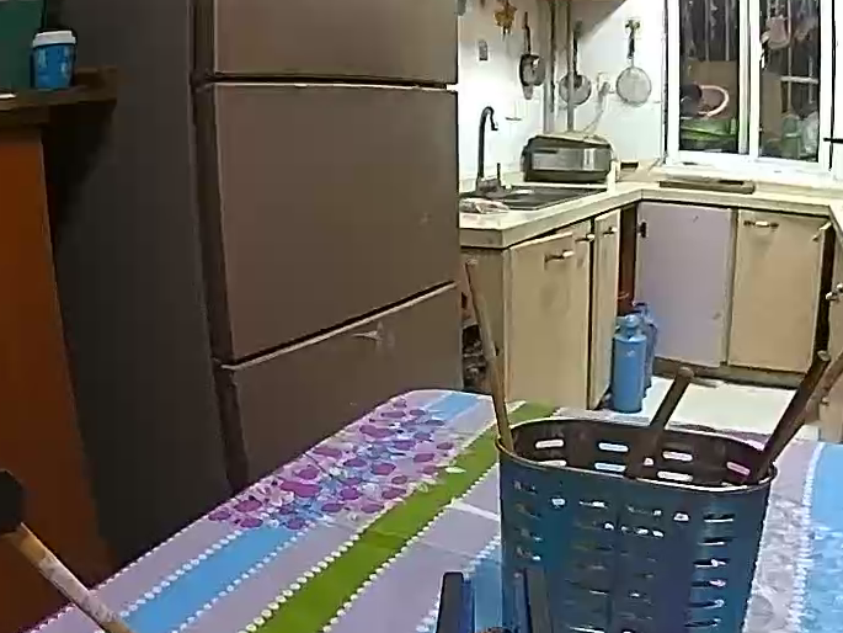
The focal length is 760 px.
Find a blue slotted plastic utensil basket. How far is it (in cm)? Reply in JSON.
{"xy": [645, 556], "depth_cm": 39.5}
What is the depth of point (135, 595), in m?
0.512
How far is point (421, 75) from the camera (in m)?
1.165
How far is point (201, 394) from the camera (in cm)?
96.3
